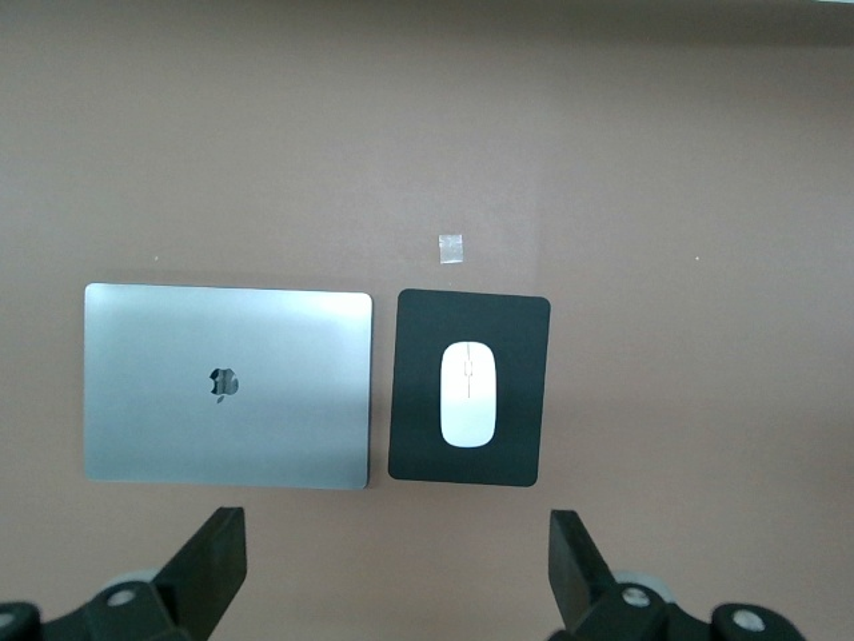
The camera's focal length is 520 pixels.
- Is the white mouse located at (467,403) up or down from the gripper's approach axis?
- In the tool frame, pointing straight at the white mouse located at (467,403) requires the gripper to move down.
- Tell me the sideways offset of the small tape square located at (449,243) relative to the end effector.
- About 1.1 inches to the right.
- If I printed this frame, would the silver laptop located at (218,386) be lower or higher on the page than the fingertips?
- The silver laptop located at (218,386) is higher in the frame.
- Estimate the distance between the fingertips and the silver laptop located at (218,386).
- The silver laptop located at (218,386) is 16.9 inches away.
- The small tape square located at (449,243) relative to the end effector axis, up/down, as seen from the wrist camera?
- Offset is 4.5 inches up.
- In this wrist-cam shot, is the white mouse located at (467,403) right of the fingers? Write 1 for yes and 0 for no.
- 1
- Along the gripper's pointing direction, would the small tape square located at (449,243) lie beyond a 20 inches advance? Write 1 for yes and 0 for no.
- 0
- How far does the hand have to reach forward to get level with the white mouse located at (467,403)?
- Approx. 15.0 inches.
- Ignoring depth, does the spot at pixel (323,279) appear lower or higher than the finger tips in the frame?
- In the frame, the spot at pixel (323,279) appears higher than the finger tips.
